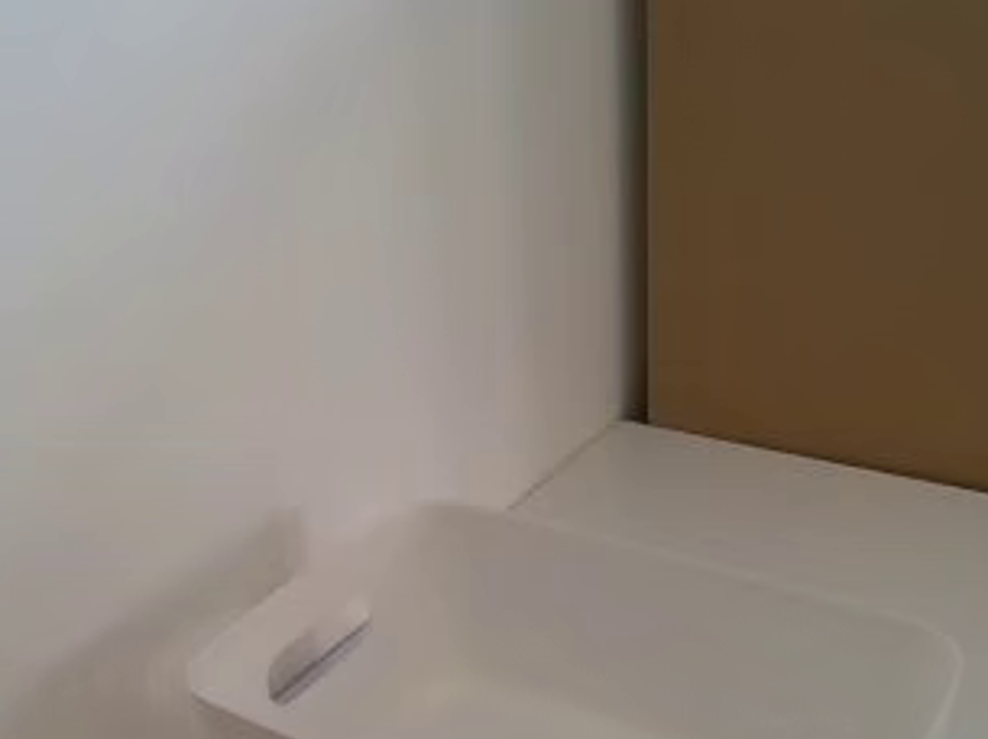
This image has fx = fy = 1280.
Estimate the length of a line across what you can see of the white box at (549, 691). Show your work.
Real span ≈ 32.3 cm
Edges: (203, 704), (957, 677)
Apparent span = √((957 − 203)² + (704 − 677)²) = 754 px
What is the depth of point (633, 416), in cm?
102.8
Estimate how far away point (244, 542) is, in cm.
68.8
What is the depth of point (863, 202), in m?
0.842
